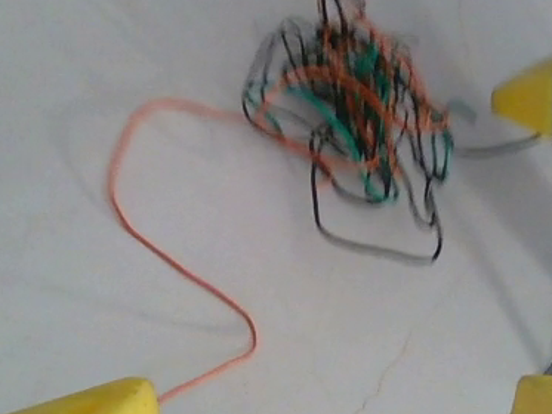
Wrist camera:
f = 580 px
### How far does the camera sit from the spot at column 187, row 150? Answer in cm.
31.1 cm

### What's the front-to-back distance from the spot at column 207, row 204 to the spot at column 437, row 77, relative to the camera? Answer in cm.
12.3 cm

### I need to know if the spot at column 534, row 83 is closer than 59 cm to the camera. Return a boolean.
true

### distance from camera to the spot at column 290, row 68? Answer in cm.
36.2 cm

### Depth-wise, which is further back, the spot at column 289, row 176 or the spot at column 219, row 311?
the spot at column 289, row 176

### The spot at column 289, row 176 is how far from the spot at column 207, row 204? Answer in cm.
5.5 cm

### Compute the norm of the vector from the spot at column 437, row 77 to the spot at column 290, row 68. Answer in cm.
13.3 cm

